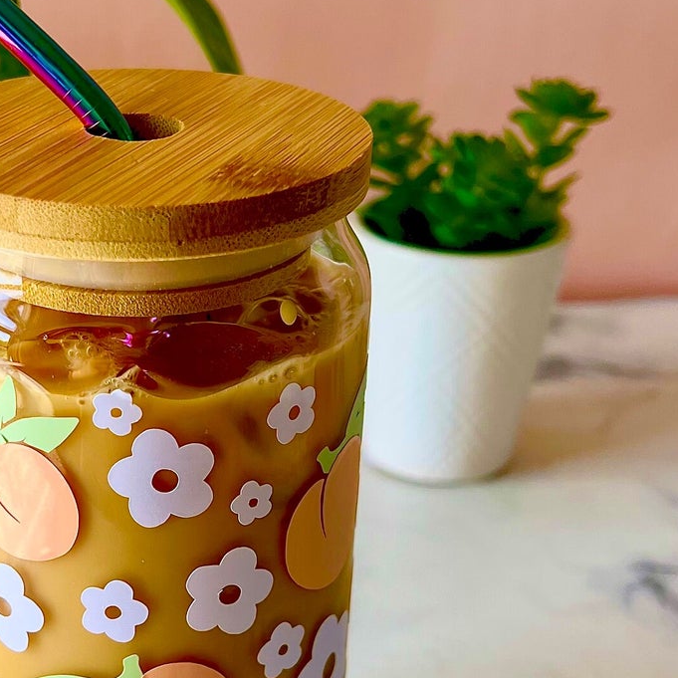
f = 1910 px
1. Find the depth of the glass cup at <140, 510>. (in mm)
292 mm
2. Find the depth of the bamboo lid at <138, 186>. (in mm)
271 mm
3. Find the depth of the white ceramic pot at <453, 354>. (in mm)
484 mm
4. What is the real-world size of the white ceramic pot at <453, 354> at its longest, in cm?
6 cm
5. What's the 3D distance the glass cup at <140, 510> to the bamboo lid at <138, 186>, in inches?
2 in
